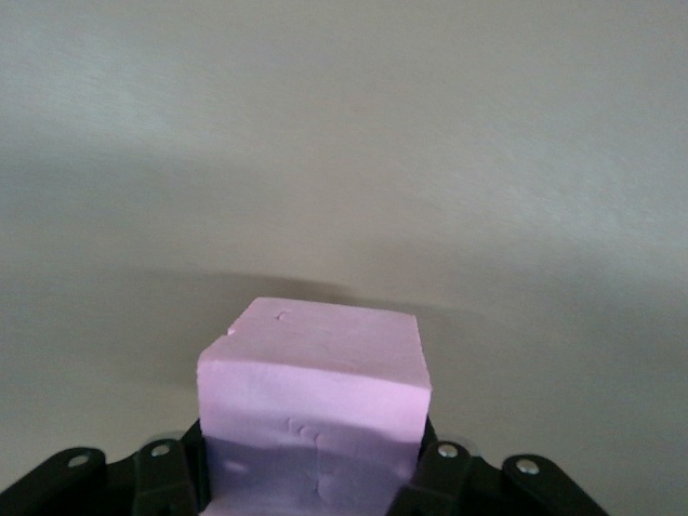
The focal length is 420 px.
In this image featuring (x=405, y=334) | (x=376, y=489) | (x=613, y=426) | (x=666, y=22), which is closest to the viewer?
(x=376, y=489)

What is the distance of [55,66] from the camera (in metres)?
0.199

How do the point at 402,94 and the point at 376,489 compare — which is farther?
the point at 402,94

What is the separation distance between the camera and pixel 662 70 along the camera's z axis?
203 mm

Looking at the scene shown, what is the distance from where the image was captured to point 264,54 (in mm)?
200

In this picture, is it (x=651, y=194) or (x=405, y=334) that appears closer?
(x=405, y=334)

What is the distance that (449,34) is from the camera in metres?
0.199

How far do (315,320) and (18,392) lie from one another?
7.56 inches

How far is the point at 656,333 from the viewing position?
0.225m

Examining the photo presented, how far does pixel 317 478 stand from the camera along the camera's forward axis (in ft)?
0.387

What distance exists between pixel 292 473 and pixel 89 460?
0.052 metres

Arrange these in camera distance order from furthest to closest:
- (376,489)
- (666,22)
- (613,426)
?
1. (613,426)
2. (666,22)
3. (376,489)

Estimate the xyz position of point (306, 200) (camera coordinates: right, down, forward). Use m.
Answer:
(-0.019, -0.029, 0.211)

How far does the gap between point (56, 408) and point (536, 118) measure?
0.295m

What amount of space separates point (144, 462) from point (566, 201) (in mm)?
212

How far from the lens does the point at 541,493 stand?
9.4 cm

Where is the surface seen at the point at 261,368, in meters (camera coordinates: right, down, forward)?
(-0.022, 0.029, 0.111)

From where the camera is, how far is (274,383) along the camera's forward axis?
112mm

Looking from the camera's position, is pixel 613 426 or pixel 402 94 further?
pixel 613 426

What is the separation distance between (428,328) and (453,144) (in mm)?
95

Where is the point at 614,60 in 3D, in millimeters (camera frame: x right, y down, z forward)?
(131, -96, 202)

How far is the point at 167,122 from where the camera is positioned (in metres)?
0.204

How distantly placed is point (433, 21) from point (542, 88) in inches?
2.45
